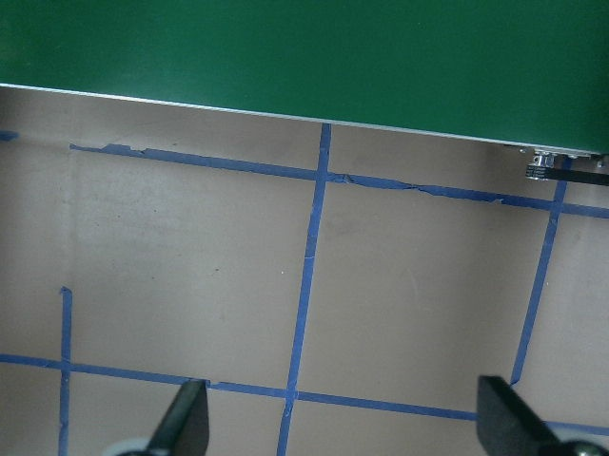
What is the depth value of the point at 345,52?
roughly 346 mm

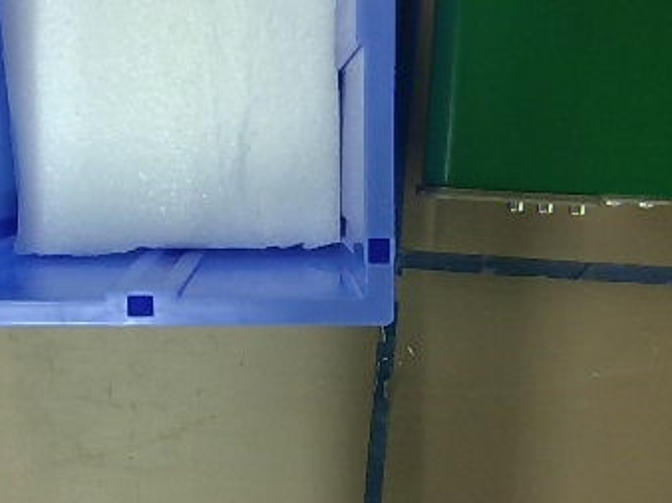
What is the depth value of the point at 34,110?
roughly 444 mm

